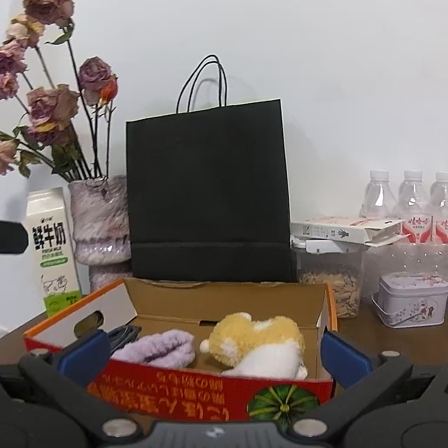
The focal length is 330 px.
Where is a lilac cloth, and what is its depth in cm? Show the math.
Pixel: (168, 350)
Edges: (120, 348), (193, 348)
Span in the image = 193 - 120 = 73 px
Actual span ~ 8.1 cm
Distance from the camera = focal length * actual span / span in the image = 330 * 8.1 / 73 = 36.6 cm
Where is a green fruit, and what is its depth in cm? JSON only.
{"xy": [281, 403], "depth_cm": 23.4}
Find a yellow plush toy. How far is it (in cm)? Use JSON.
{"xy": [269, 348], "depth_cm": 29.5}
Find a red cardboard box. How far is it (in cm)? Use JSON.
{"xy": [194, 393], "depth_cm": 25.6}
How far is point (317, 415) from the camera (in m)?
0.06
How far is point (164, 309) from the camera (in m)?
0.51
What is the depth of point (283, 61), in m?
0.49
